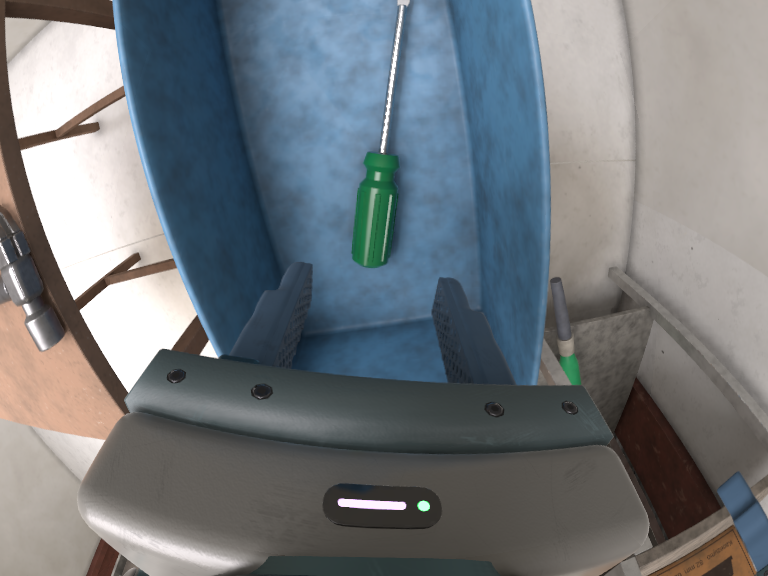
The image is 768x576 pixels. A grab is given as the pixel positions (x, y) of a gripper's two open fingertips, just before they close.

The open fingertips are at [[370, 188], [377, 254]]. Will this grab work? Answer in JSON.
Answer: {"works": false, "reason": "too_narrow"}

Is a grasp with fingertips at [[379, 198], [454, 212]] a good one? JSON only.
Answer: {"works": false, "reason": "finger_hits_object"}

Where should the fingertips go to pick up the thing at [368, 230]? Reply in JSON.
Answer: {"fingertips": [[344, 203], [407, 210]]}

